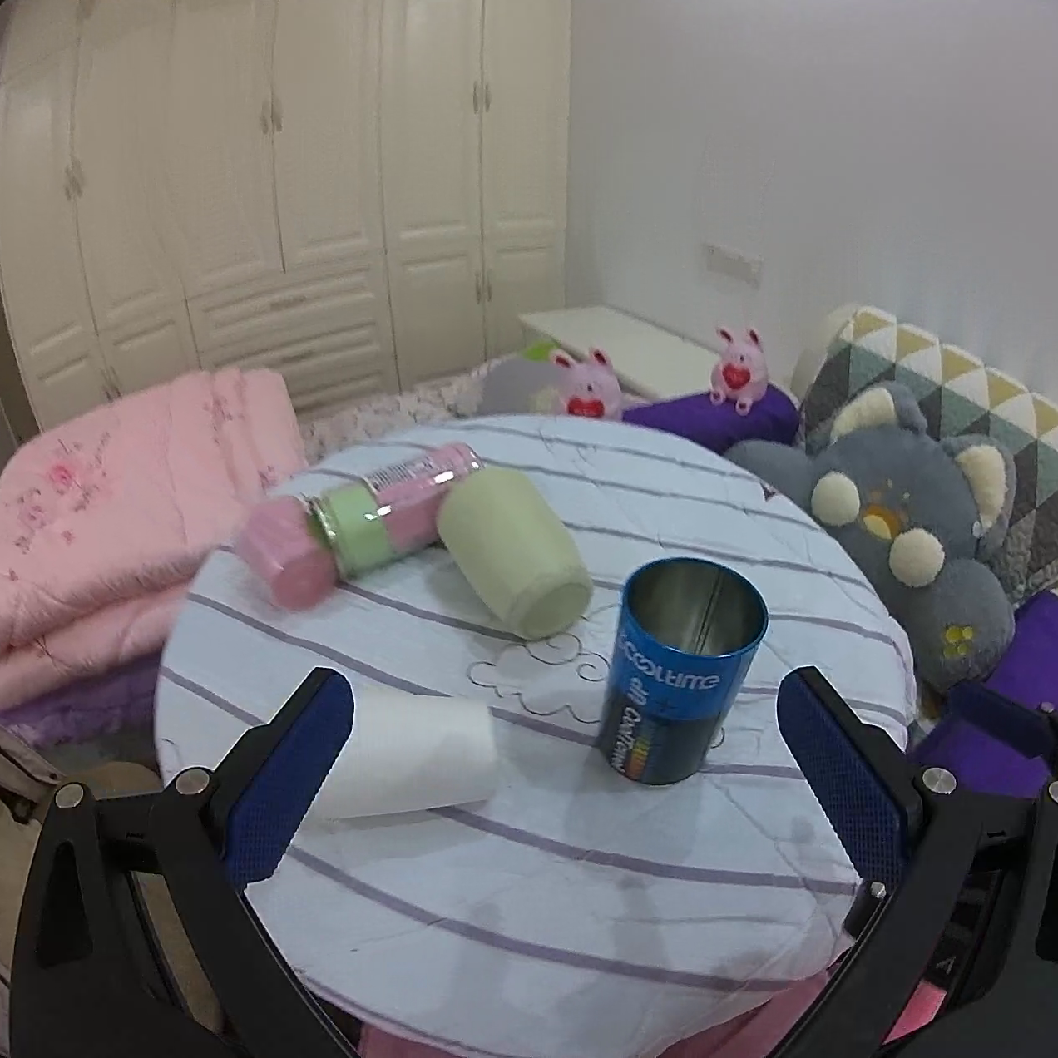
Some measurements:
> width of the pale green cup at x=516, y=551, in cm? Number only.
7.3
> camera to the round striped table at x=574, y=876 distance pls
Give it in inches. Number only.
8.1
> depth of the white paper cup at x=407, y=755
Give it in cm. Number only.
20.4
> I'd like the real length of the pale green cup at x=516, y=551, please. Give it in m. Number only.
0.122
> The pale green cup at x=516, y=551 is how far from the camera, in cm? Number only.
31.2
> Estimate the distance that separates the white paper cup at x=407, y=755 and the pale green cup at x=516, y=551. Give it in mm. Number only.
143
